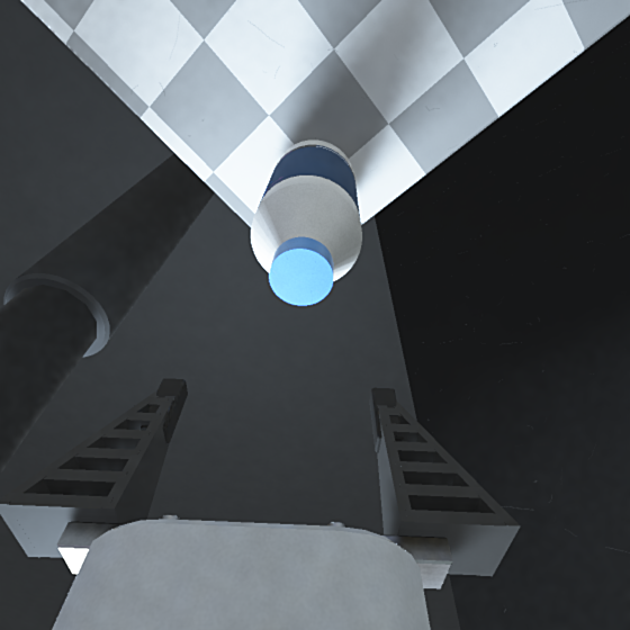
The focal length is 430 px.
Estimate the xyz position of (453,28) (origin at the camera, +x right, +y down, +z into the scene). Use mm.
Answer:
(85, -176, 263)

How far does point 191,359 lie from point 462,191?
93.2 centimetres

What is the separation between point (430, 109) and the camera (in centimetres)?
28.8

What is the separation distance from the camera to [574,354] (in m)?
0.348

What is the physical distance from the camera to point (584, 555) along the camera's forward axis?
0.836 ft

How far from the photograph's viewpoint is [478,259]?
0.525 metres

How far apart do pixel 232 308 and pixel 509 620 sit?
101.4cm

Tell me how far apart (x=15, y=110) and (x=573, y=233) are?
109.3cm

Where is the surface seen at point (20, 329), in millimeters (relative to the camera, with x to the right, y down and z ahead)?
(-212, 10, 308)

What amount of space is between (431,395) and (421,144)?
9.48 inches

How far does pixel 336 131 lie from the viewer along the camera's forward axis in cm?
29.8

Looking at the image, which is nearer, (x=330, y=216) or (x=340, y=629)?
(x=340, y=629)

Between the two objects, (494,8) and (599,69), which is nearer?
(494,8)

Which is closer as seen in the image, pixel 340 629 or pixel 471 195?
pixel 340 629

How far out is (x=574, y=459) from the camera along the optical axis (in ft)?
0.966

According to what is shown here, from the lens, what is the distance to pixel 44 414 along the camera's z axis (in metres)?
1.463

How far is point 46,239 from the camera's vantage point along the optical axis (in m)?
1.093
